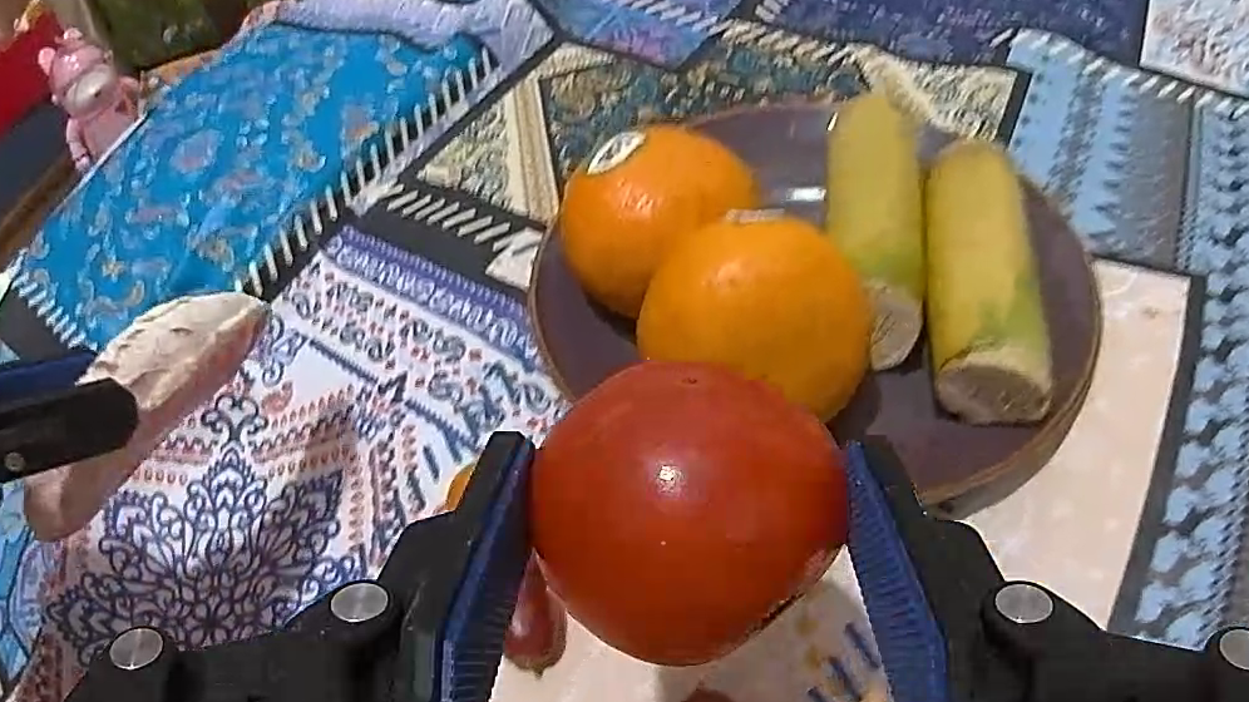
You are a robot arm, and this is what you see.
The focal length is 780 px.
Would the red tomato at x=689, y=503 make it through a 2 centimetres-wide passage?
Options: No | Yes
No
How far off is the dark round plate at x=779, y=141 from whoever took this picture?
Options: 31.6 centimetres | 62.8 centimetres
31.6 centimetres
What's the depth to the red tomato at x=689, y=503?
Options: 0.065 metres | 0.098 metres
0.098 metres
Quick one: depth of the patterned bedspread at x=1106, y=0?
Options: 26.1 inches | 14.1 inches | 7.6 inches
14.1 inches
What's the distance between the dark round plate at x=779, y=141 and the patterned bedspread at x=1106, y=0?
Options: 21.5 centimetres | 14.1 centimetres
21.5 centimetres
